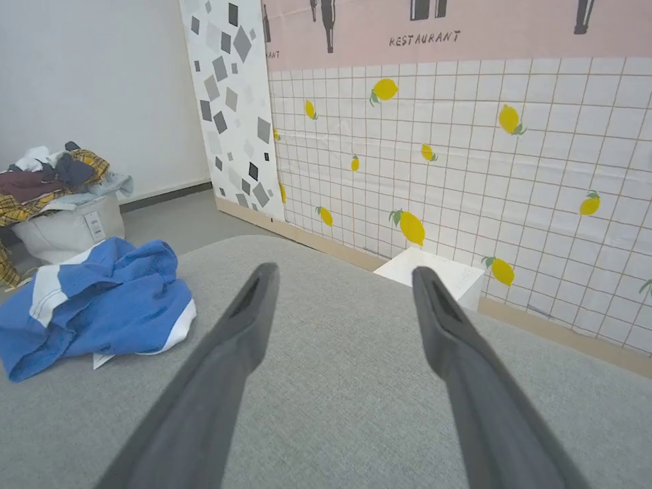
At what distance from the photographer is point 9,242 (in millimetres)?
1392

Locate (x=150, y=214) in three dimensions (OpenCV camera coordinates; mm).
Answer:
(-927, -155, 1787)

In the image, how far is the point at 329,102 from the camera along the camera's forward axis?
0.988 metres

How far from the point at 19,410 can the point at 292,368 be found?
23.5 cm

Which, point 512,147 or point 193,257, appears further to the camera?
point 512,147

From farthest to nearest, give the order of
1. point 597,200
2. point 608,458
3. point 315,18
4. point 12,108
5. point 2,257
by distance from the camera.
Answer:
point 12,108 → point 2,257 → point 315,18 → point 597,200 → point 608,458

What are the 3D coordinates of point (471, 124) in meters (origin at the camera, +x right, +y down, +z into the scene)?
(0.325, -0.267, 0.738)

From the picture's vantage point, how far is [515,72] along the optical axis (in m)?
0.646

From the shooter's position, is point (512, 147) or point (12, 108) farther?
point (12, 108)

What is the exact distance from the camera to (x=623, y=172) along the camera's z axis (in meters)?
0.581

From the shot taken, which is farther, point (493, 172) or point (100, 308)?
point (493, 172)

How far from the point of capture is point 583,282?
69.0 cm

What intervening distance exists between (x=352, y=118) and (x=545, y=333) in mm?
739

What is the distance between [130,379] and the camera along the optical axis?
0.298 meters

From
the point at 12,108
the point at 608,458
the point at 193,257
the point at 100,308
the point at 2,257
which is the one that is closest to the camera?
the point at 608,458

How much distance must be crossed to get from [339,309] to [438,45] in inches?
26.02

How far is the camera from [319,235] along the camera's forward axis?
124.5 centimetres

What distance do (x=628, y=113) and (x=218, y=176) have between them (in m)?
1.477

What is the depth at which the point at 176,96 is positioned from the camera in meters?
1.804

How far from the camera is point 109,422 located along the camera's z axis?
10.21 inches

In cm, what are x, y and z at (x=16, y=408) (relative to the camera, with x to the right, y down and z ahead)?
(-26.5, 14.1, 28.1)

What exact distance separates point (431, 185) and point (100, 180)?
120.0 cm

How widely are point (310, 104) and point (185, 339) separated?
886mm
